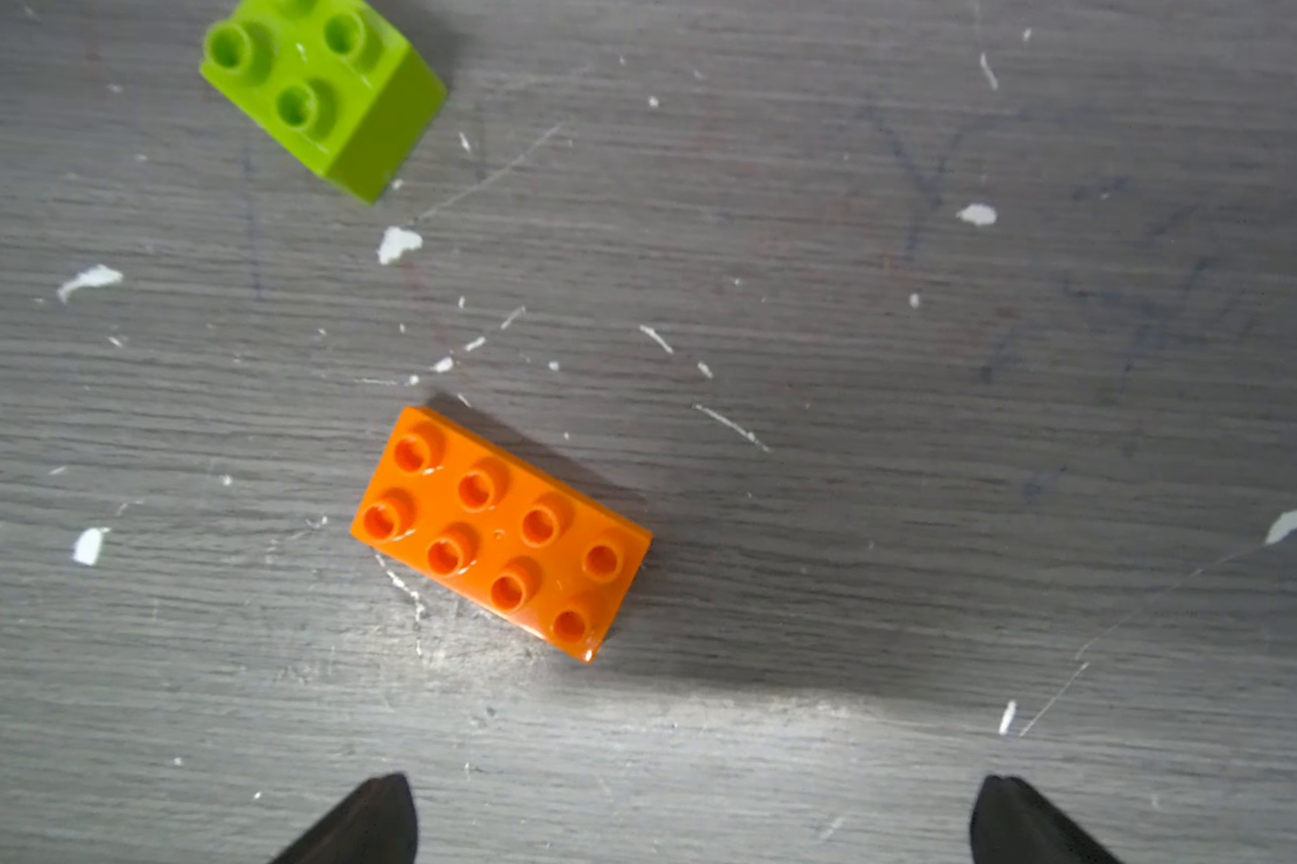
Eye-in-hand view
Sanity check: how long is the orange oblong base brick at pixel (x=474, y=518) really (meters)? roughly 0.061 metres
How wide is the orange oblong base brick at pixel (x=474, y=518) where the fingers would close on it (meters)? roughly 0.031 metres
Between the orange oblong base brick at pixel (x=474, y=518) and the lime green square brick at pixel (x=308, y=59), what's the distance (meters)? roughly 0.091 metres
